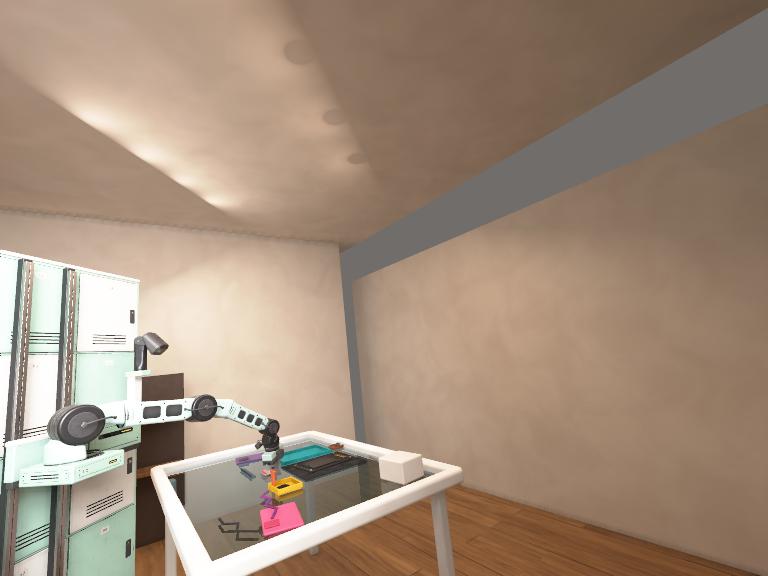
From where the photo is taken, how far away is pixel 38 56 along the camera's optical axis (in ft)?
5.17

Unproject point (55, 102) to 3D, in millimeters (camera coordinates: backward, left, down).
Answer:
(-1841, 1664, -939)

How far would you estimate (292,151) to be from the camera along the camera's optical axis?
2.49 meters

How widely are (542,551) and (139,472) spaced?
291.6cm

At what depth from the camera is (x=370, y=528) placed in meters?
2.74

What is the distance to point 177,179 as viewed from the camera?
2687 mm

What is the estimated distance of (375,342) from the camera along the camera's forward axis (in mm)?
4539

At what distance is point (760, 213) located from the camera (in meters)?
1.83

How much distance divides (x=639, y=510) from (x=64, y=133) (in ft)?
13.34

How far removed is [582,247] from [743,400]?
1.18m

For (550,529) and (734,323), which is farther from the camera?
(550,529)

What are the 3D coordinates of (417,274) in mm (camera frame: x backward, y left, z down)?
(-3923, -362, -146)

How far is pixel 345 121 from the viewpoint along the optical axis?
2.23 meters

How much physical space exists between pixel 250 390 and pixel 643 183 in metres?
3.64

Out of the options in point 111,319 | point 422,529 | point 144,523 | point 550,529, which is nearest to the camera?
point 111,319

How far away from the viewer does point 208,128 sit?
2.16 m

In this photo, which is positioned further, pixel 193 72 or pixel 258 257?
pixel 258 257

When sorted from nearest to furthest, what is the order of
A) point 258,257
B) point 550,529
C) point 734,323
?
point 734,323, point 550,529, point 258,257

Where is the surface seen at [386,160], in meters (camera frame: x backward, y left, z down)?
(-2.737, -0.019, -0.960)

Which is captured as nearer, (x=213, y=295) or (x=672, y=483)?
(x=672, y=483)

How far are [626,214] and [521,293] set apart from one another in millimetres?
900

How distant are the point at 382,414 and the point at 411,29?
385.4cm

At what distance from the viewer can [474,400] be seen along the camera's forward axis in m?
3.27
